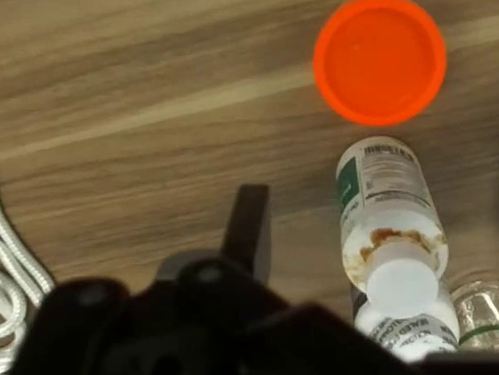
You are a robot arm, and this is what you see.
Width-wise, the white bottle @ <394, 242> comes in at 38 millimetres.
From where the picture was taken, the cap @ <378, 53> is about 251 millimetres away.
